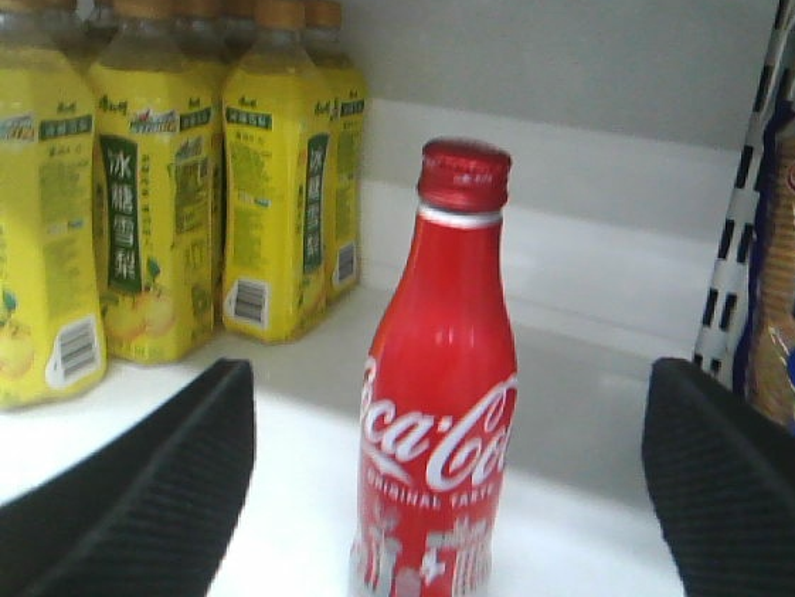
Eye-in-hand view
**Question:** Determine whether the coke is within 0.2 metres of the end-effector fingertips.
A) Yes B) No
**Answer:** A)

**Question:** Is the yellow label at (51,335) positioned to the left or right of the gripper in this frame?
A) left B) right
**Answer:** A)

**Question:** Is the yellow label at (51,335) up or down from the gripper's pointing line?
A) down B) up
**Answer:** A)

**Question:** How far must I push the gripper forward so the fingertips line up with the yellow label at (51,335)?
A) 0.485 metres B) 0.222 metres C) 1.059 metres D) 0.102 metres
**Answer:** B)

